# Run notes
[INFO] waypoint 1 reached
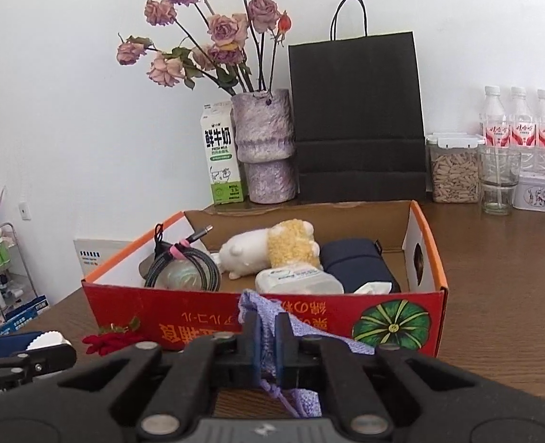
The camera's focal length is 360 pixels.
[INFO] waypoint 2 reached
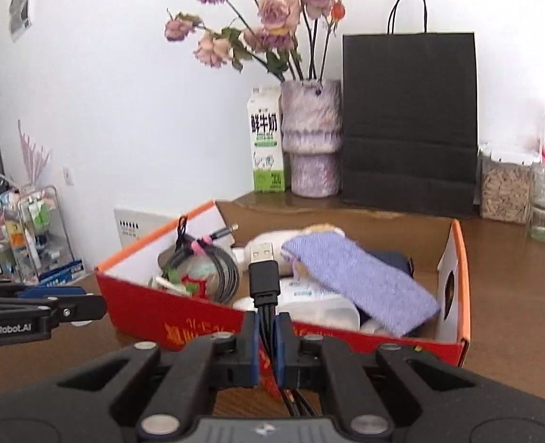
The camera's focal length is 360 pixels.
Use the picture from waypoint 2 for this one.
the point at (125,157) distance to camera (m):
1.206
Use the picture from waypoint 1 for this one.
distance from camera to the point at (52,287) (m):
1.467
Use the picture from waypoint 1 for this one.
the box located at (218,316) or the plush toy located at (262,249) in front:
box
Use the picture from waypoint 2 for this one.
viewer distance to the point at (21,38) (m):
1.439
